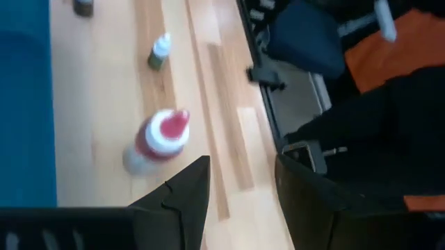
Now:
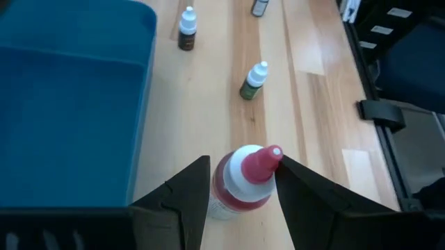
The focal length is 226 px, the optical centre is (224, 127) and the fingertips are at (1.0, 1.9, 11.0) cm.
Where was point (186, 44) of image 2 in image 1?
[83, 9]
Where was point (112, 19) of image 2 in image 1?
out of view
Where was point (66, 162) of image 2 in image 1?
out of view
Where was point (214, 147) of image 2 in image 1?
[128, 113]
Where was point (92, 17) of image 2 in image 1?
out of view
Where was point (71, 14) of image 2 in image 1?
out of view
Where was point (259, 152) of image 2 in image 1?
[170, 117]
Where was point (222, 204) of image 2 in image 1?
[145, 158]
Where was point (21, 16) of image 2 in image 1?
out of view
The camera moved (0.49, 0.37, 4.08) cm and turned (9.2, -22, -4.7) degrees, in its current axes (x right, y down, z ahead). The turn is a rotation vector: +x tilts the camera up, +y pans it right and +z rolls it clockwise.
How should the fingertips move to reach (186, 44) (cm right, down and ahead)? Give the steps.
Match in image 1: (83, 9)
Lens distortion: small, but the parallax is too slight for a reliable depth
Depth ≈ 25.5 cm
Right of the camera = (x - centre x) × depth / focal length = (186 - 224) × 25.5 / 226 = -4.3 cm
Down from the camera = (y - centre y) × depth / focal length = (44 - 127) × 25.5 / 226 = -9.4 cm
Offset = (right, down, depth) - fingertips = (-4.3, -9.4, 25.5) - (1.0, 1.9, 11.0) = (-5.3, -11.3, 14.5) cm
Would closing now pinch that exact spot? no
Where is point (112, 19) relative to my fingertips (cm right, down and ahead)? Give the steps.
Match in image 1: out of view, so can't triangulate
Depth ≈ 19.3 cm
Right of the camera = (x - centre x) × depth / focal length = (112 - 224) × 19.3 / 226 = -9.6 cm
Down from the camera = (y - centre y) × depth / focal length = (19 - 127) × 19.3 / 226 = -9.2 cm
Offset = (right, down, depth) - fingertips = (-9.6, -9.2, 19.3) - (1.0, 1.9, 11.0) = (-10.6, -11.1, 8.3) cm
Would closing now pinch that exact spot? no
